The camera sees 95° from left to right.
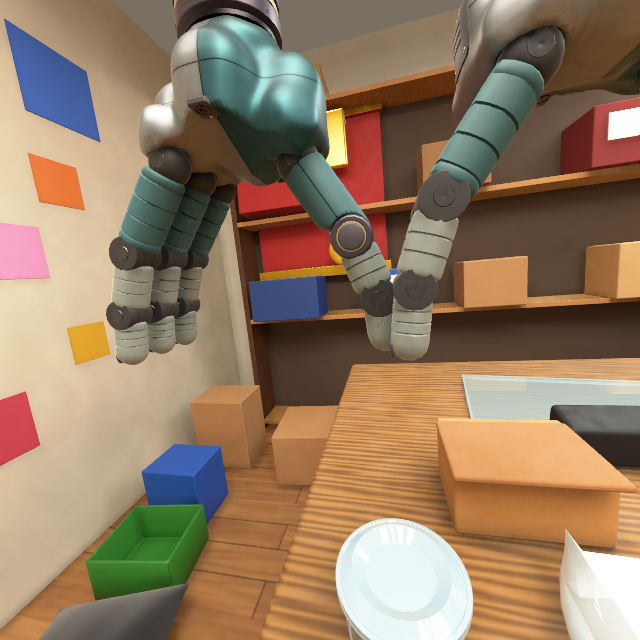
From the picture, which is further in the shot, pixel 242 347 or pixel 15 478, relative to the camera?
pixel 242 347

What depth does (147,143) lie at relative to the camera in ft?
0.706

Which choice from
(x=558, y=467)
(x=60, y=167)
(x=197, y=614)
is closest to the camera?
(x=558, y=467)

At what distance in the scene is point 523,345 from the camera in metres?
2.035

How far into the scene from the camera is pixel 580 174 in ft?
5.234

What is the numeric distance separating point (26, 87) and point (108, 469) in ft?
5.886

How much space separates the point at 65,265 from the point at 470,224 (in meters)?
2.320

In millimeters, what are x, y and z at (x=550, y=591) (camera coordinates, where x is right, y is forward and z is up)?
(301, 382, -355)

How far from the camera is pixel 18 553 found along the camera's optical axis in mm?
1140

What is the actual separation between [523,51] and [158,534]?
1908 millimetres

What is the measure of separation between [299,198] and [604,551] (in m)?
0.641

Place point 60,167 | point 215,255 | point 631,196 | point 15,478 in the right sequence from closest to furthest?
point 15,478, point 60,167, point 631,196, point 215,255

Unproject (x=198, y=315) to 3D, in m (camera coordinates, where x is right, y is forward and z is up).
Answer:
(-0.955, 2.299, 0.035)

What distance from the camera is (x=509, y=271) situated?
169.1cm

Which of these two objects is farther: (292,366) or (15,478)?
(292,366)

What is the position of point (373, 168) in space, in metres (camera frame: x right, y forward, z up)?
(0.364, 1.990, 1.030)

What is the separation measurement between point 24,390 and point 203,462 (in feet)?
2.625

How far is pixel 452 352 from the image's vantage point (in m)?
2.147

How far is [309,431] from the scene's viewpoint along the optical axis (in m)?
1.659

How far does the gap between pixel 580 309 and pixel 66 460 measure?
300.4 cm

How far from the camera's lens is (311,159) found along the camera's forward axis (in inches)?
9.07

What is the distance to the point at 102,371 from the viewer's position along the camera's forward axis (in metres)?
1.512

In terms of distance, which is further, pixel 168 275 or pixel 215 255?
pixel 215 255
